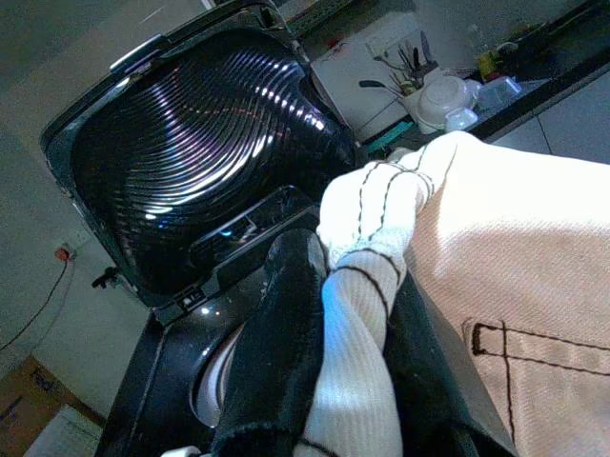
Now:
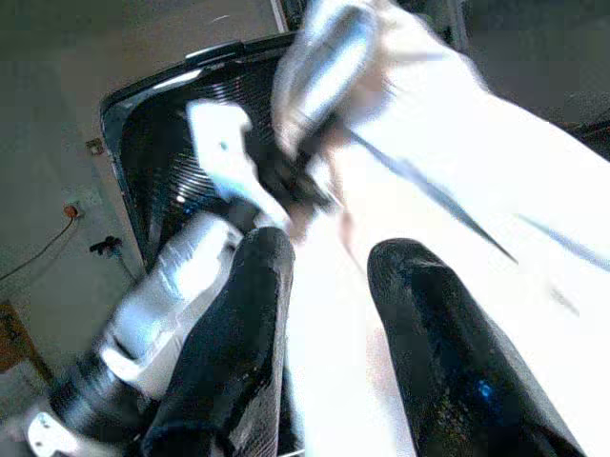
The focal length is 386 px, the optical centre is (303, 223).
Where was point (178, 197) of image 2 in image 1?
[147, 215]
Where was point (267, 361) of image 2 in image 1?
on the gripper
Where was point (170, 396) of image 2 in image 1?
on the gripper
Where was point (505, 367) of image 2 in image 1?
on the gripper
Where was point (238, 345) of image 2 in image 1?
on the gripper
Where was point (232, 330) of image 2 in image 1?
on the gripper
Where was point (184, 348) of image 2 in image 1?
on the gripper
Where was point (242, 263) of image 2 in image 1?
on the gripper
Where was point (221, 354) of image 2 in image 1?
on the gripper
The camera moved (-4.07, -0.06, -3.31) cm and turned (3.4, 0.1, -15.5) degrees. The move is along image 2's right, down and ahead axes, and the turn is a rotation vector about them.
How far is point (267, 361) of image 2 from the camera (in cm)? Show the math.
Match in image 1: it moves with the camera, so can't triangulate
Depth: about 6.0 cm
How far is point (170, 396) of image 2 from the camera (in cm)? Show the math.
Match in image 1: it moves with the camera, so can't triangulate
Depth: about 5.7 cm
